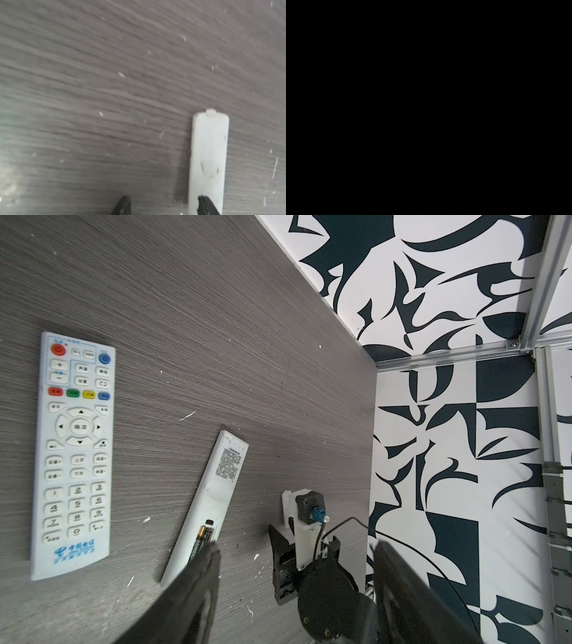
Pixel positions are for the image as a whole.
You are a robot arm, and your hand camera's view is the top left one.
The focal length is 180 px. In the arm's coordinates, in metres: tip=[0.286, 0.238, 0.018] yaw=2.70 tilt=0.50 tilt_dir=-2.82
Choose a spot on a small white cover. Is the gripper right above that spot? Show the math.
Small white cover: pixel (207, 158)
Spot straight below the gripper: (156, 192)
Gap right in the picture ~ 0.032 m
Gap up in the picture ~ 0.014 m
Picture right, in the arm's axes = (cos(yaw), sin(yaw)) = (cos(2.70), sin(2.70)) = (-0.904, 0.427)
Picture up, in the arm's axes = (-sin(yaw), cos(yaw)) = (-0.427, -0.904)
Move = gap right * picture right + gap up * picture up = 0.032 * (-0.904, 0.427) + 0.014 * (-0.427, -0.904) = (-0.035, 0.001) m
Target = tip + move = (0.286, 0.238) + (-0.035, 0.001) = (0.251, 0.239) m
Length of the move = sqrt((-0.035)**2 + 0.001**2) = 0.035 m
Lined up (within 0.02 m)? 0.035 >= 0.02, so no
